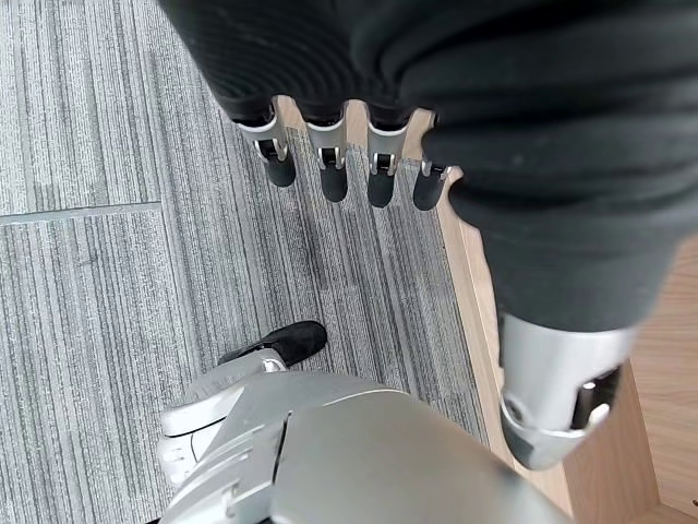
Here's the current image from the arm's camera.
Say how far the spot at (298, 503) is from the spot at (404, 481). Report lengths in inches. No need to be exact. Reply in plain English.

It comes to 1 inch.

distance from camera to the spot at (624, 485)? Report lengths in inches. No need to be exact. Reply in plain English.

Depth: 23 inches.

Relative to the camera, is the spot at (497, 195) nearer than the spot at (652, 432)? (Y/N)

Y.

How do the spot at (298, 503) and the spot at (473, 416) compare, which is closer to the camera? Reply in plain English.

The closer one is the spot at (298, 503).

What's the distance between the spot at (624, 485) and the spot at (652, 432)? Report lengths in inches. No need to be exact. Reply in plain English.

Around 4 inches.

